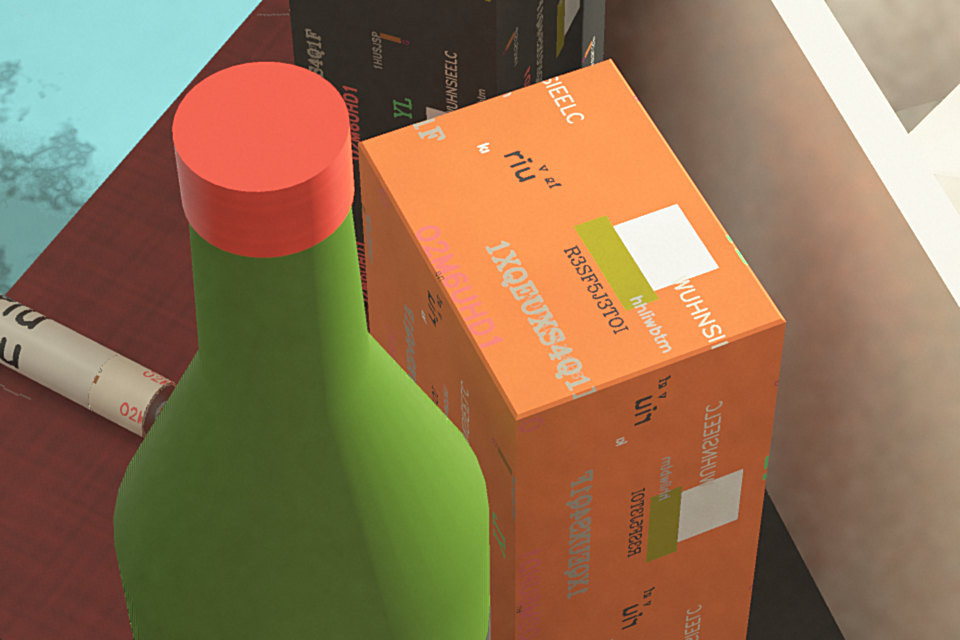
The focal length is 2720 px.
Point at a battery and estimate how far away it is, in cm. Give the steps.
Pixel: (81, 368)
Edges: (60, 393), (88, 339)
Span in pixels = sqrt((88 - 60)**2 + (393 - 339)**2) = 61 px
Real span ~ 1.8 cm
Distance = focal length * real span / span in pixels = 2720 * 1.8 / 61 = 80.3 cm
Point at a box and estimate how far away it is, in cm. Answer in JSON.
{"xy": [581, 355], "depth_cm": 60.4}
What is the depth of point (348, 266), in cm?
48.2
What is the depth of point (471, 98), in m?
0.74
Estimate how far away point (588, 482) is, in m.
0.62
